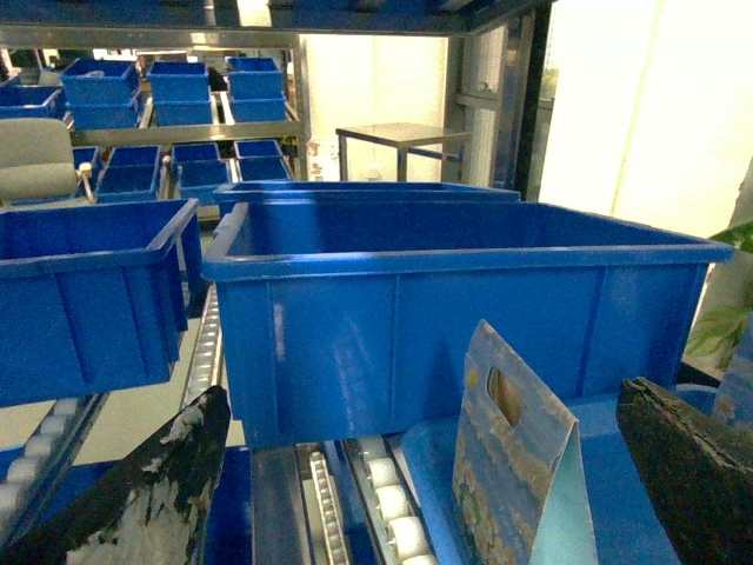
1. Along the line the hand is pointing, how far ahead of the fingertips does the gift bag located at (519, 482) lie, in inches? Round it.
3 in forward.
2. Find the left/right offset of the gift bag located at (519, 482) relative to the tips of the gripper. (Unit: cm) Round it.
6 cm right or so.
